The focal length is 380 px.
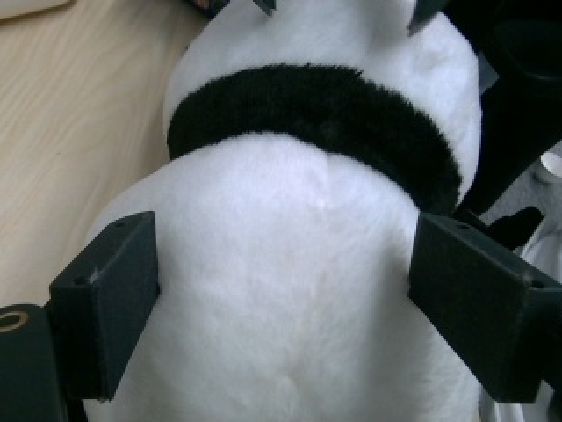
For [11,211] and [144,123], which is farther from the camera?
[144,123]

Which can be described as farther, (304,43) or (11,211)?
(11,211)

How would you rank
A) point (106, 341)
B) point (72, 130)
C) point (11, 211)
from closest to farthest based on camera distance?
1. point (106, 341)
2. point (11, 211)
3. point (72, 130)

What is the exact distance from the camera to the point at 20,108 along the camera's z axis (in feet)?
0.744

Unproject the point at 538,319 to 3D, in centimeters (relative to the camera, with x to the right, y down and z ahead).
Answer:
(4.6, 1.9, 7.1)

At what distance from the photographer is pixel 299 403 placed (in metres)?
0.114

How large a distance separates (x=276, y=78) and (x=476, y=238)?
8.5cm

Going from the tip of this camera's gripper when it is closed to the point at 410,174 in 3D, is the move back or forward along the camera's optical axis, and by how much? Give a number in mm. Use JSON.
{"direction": "forward", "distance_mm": 23}

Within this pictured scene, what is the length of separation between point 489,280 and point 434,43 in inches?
3.91

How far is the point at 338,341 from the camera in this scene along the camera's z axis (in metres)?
0.116

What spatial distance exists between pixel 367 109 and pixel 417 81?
2.2cm

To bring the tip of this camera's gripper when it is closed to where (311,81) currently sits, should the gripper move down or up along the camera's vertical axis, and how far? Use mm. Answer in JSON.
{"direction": "up", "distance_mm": 52}

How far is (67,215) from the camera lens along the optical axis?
201 millimetres

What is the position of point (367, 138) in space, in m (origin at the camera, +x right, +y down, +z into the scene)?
(0.029, -0.025, 0.132)

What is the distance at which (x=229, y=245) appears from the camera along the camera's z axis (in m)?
0.114

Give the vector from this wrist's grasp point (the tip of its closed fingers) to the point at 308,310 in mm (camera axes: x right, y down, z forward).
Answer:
(7, 22, 0)

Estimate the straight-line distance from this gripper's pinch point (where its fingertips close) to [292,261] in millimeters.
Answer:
8

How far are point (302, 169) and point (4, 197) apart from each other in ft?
0.575

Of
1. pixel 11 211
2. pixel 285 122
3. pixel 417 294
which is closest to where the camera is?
pixel 417 294

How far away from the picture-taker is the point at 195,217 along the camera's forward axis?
0.378ft

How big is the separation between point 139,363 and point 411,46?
0.443 ft

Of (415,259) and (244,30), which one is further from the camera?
(244,30)

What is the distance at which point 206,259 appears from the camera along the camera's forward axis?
0.375ft

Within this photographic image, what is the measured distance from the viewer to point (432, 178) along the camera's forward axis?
141 millimetres

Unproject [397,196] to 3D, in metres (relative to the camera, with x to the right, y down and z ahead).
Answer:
(0.036, -0.005, 0.122)

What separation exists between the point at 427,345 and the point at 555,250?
325mm

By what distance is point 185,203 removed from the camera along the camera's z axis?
0.117 m
